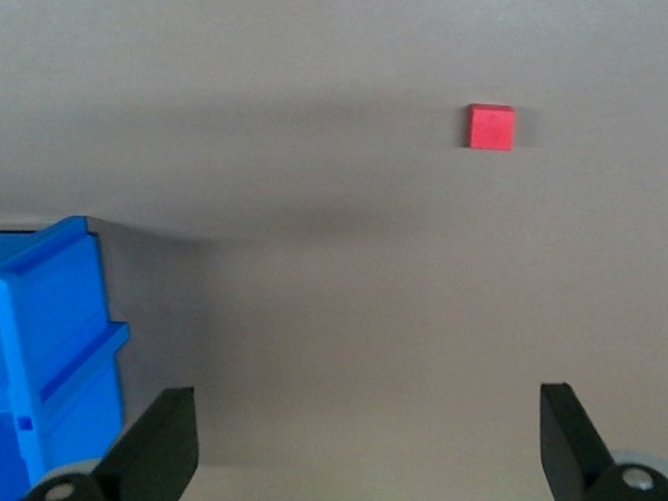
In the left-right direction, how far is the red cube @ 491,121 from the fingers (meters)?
right: 0.086
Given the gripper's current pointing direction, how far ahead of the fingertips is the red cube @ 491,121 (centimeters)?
34.6
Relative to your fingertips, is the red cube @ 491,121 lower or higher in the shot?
higher
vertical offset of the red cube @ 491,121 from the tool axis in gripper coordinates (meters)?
up: 0.073
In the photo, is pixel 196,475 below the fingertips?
yes
